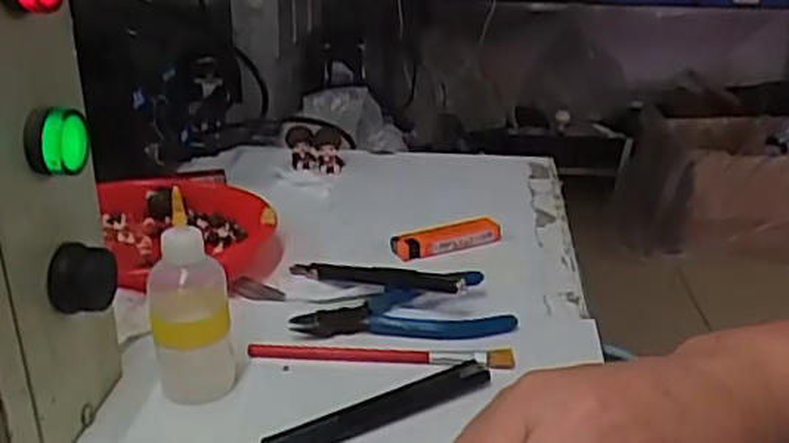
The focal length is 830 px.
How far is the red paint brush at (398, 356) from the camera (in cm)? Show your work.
Opposite edges: (247, 354), (515, 359)
Real size across the view ≈ 14.6 cm
Size in pixels = sqrt((515 - 247)^2 + (359 - 354)^2) = 268 px
Distance from the camera = focal length * real size / size in pixels = 830 * 14.6 / 268 = 45.2 cm
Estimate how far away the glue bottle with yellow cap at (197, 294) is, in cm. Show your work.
Opposite edges: (175, 186), (198, 404)
Real size across the view ≈ 10.9 cm
Size in pixels = sqrt((198 - 175)^2 + (404 - 186)^2) = 219 px
Distance from the camera = focal length * real size / size in pixels = 830 * 10.9 / 219 = 41.3 cm
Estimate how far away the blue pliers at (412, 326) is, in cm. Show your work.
Opposite edges: (289, 319), (518, 319)
Real size across the view ≈ 13.6 cm
Size in pixels = 518 - 289 = 229 px
Distance from the camera = focal length * real size / size in pixels = 830 * 13.6 / 229 = 49.3 cm
